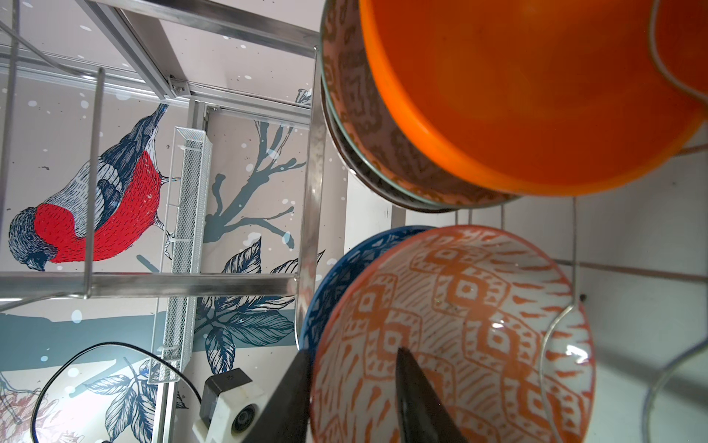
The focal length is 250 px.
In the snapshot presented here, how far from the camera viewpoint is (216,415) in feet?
0.60

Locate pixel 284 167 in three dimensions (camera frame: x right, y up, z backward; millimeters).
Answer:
(-175, 122, -639)

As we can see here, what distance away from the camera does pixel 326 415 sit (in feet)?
0.29

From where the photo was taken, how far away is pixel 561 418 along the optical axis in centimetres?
10.8

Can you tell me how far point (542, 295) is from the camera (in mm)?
109

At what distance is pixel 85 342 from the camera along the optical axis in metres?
0.51

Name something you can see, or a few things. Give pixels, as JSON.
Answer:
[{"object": "plain orange bowl", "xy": [537, 96]}]

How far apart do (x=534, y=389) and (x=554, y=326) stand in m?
0.03

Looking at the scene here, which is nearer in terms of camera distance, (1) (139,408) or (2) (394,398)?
(2) (394,398)

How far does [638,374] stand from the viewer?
4.67 inches

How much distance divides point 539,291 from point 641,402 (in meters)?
0.07

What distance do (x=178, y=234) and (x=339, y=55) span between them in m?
0.57

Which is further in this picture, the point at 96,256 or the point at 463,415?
the point at 96,256

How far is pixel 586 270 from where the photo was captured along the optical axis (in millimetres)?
141

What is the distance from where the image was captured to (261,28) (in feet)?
0.51

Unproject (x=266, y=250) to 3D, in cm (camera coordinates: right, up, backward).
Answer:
(-21.7, -7.5, -62.0)

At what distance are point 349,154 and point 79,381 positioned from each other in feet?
2.48

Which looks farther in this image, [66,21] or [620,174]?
[66,21]
